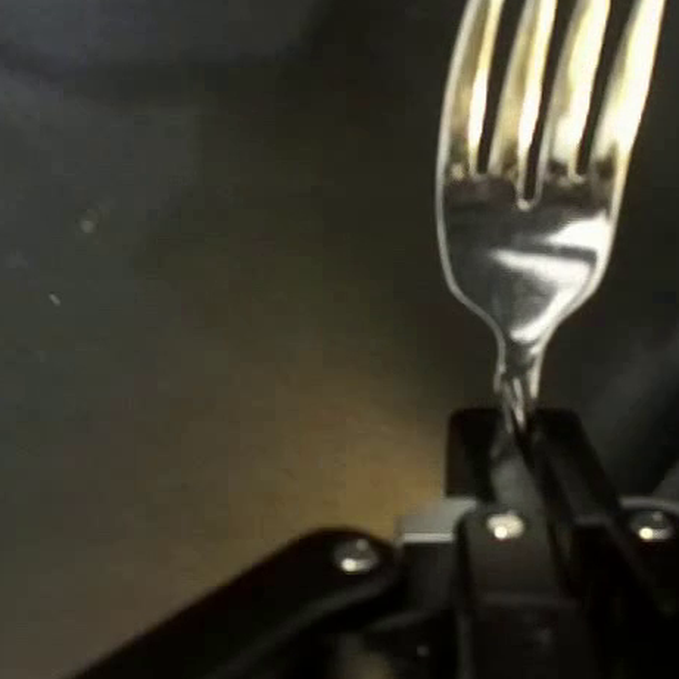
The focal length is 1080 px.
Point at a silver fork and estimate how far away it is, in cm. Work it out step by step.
Position in the image: (529, 211)
Edges: (439, 159), (620, 195)
Apparent size = √((620 - 439)² + (195 - 159)²) = 185 px
True size ≈ 2.7 cm
Depth = focal length · true size / apparent size = 1080 · 2.7 / 185 = 15.8 cm
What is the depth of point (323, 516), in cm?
28.3
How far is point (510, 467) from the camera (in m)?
0.148
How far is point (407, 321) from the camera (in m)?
0.253
